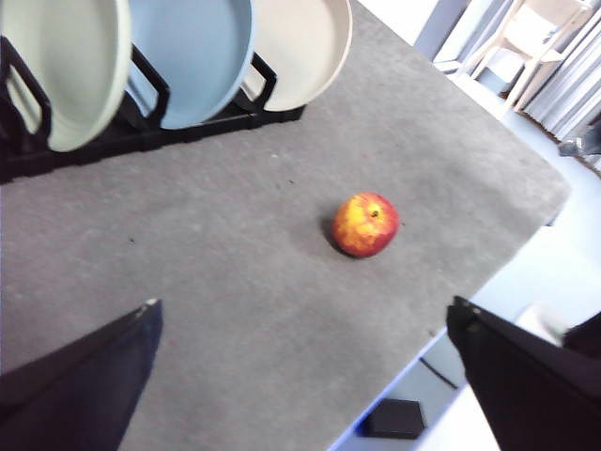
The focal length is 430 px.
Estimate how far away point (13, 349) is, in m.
0.314
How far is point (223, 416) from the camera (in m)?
0.341
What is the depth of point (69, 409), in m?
0.088
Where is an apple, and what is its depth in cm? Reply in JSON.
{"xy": [365, 225], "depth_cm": 46.4}
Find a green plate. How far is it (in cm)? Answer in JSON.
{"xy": [66, 66], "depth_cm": 41.9}
